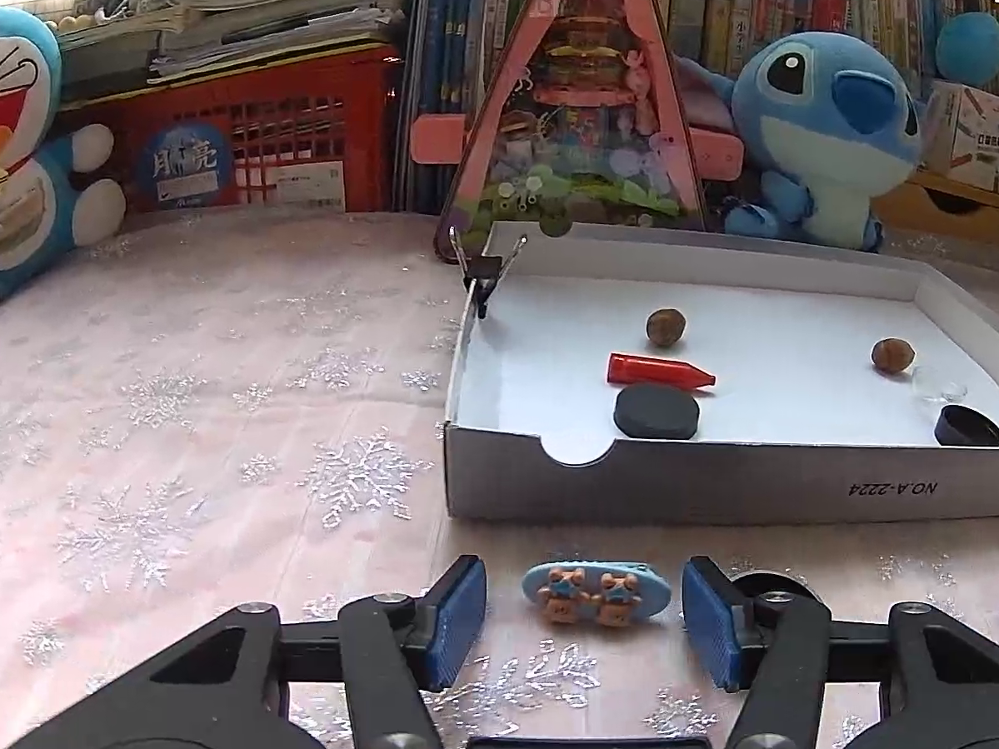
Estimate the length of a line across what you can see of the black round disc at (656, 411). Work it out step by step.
Actual span ≈ 3.3 cm
Edge pixels: (614, 411), (699, 411)
Span in pixels = 699 - 614 = 85 px
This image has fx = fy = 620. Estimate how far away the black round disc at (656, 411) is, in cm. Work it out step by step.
Distance = focal length * actual span / span in pixels = 620 * 3.3 / 85 = 24.1 cm
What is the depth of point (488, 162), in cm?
36.7
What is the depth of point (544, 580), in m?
0.156
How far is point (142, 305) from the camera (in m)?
0.304
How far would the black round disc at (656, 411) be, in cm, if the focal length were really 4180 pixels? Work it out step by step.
Distance = focal length * actual span / span in pixels = 4180 * 3.3 / 85 = 162.3 cm
